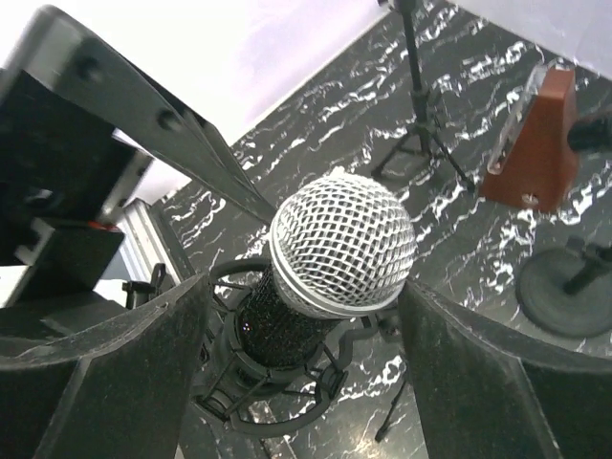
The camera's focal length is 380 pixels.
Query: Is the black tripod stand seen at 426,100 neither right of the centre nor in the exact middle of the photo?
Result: no
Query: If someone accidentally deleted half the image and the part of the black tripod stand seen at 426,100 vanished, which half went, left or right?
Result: right
